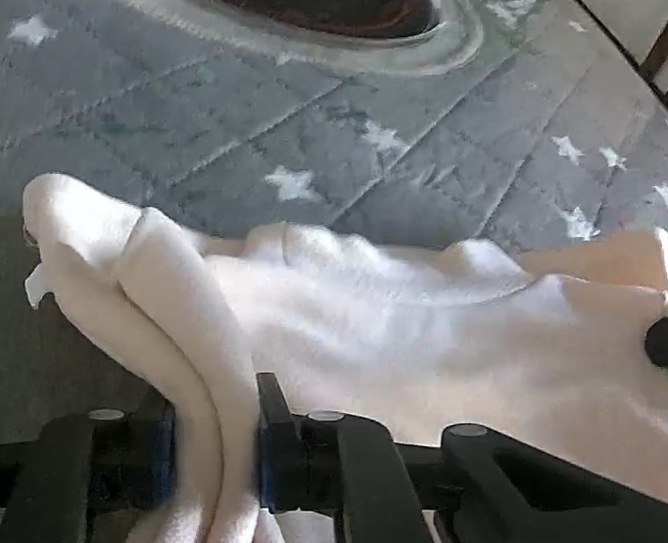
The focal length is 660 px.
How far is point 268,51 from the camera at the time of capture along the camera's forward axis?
0.34 m

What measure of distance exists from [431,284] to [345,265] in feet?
0.11

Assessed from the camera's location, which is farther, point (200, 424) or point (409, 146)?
point (409, 146)

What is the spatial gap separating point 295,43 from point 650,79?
7.372 ft

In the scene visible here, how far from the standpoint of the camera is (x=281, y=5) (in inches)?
15.16

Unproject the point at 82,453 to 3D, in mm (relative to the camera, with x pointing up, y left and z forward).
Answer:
(-26, 34, 84)

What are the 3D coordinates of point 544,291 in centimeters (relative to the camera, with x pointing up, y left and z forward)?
(-0.8, -7.9, 23.4)

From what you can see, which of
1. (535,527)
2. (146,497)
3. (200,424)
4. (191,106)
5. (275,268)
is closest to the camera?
(535,527)

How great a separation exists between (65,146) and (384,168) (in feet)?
0.48

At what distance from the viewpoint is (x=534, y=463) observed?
3.57 inches

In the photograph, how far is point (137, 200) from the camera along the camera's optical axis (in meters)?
0.24

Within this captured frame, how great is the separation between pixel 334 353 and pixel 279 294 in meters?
0.03

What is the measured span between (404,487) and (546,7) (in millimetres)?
591

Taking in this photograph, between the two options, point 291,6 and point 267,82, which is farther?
point 291,6

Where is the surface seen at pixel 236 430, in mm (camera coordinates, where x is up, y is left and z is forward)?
(-33, 19, 132)

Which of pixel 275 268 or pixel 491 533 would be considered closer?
pixel 491 533

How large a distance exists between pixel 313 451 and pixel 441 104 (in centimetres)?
29.8

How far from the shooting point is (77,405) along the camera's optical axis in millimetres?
181

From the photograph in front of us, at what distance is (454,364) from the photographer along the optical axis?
209mm

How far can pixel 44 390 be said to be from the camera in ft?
0.59

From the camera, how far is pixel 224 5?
1.184 ft

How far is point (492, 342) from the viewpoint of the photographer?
0.22 metres

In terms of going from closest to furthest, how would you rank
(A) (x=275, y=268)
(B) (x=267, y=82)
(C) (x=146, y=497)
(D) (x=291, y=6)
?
(C) (x=146, y=497), (A) (x=275, y=268), (B) (x=267, y=82), (D) (x=291, y=6)
